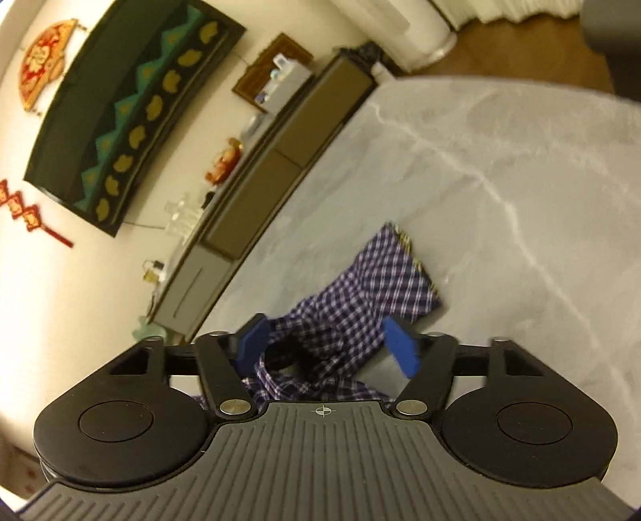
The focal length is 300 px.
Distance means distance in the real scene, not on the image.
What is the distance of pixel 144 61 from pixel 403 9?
1.387 m

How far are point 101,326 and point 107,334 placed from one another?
0.091 metres

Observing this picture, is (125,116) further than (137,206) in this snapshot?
No

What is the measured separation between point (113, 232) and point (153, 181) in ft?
1.326

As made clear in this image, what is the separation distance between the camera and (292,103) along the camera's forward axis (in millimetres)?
1317

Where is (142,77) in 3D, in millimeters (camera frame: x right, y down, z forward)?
(-981, -962, 1134)

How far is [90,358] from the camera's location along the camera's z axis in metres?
1.869

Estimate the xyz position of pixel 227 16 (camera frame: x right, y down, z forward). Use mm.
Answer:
(-542, -1309, 1146)

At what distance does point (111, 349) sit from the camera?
6.242 feet

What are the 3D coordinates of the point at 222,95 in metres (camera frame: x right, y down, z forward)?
(-0.603, -0.936, 1.448)

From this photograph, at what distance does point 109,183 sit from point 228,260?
2.845ft

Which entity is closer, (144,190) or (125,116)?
(125,116)

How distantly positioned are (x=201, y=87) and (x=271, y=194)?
772 millimetres

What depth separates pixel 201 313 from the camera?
167.5cm

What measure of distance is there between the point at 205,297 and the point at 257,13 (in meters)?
1.701

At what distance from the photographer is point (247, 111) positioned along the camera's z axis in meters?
1.549

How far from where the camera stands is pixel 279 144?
1.359m

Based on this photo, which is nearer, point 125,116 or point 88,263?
point 125,116

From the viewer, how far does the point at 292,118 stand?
4.328ft

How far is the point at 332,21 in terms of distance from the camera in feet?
4.633

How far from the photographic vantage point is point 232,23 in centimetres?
117.6
